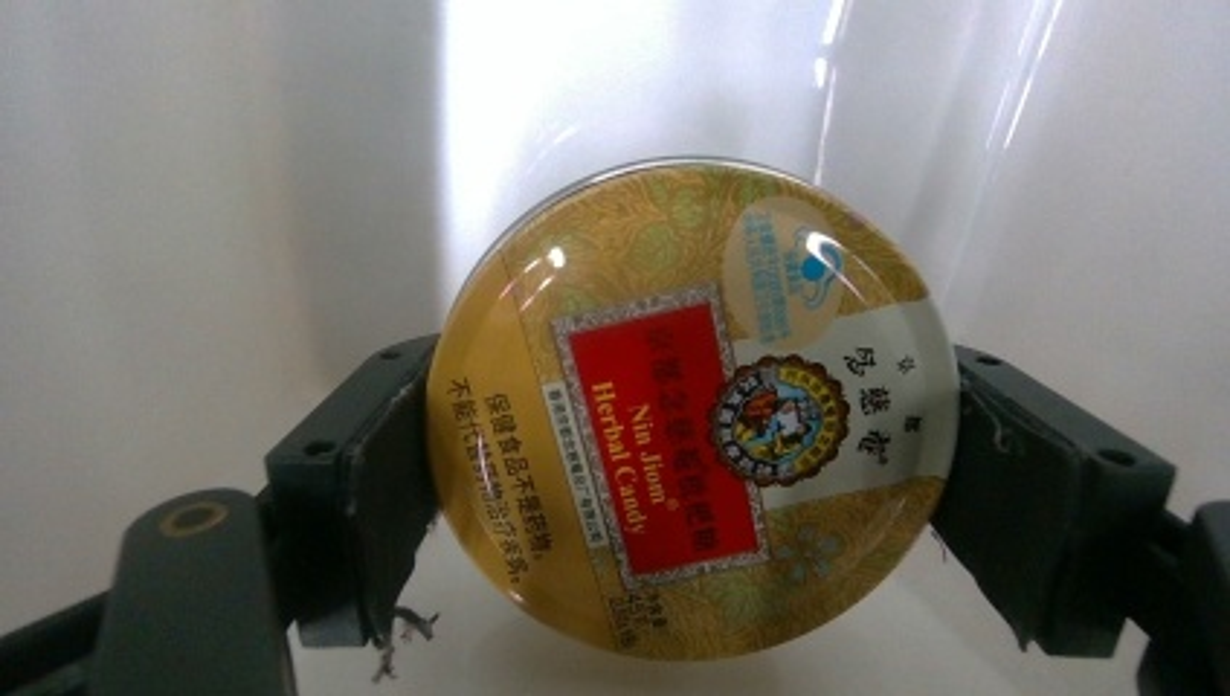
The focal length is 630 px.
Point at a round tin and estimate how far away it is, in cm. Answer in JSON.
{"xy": [694, 384], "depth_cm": 7.8}
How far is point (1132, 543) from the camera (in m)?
0.067
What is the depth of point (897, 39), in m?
0.128
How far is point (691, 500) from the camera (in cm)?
8.2
